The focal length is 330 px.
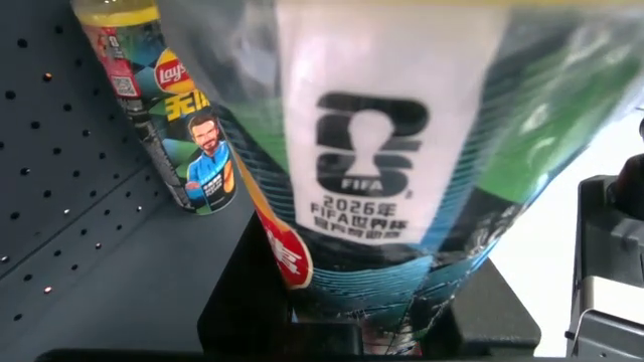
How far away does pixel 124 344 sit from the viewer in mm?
258

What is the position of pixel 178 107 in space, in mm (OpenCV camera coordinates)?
(-116, -65, 264)

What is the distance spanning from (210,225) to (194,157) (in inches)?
3.12

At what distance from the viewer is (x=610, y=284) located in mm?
403

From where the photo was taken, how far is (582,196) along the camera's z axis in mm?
513

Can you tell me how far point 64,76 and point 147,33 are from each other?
0.079 meters

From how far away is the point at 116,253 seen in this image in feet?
1.047

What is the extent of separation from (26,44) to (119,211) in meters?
0.156

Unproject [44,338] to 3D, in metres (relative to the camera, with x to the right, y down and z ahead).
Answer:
(-0.224, 0.122, 0.262)

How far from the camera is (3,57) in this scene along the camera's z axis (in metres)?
0.205

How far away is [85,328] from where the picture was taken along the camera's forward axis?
26.6cm

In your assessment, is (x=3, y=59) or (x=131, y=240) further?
(x=131, y=240)

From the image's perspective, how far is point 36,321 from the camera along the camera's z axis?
273 mm

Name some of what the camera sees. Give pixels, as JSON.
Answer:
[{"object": "held can", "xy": [382, 181]}]

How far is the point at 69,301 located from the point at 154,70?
0.216 meters

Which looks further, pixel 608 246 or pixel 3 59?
pixel 608 246

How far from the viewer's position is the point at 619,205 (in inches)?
18.52

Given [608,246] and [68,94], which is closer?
[68,94]
